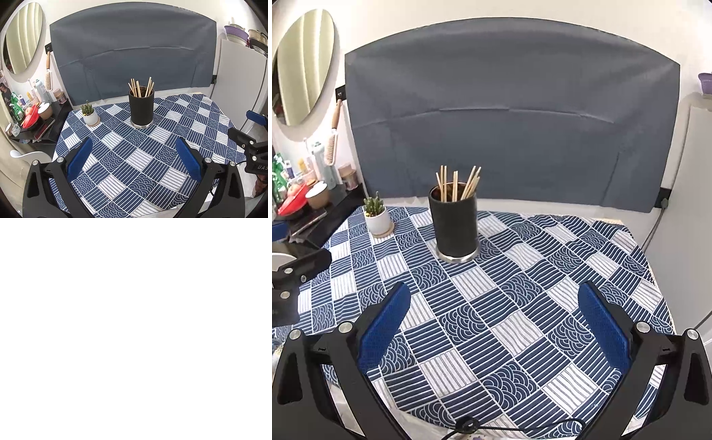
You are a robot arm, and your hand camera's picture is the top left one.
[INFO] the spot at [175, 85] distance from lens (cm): 71.0
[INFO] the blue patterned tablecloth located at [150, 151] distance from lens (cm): 38.0
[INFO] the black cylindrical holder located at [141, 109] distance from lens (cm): 41.3
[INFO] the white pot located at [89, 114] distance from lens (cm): 47.9
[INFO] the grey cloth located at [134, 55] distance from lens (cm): 54.1
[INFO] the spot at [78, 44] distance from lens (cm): 44.0
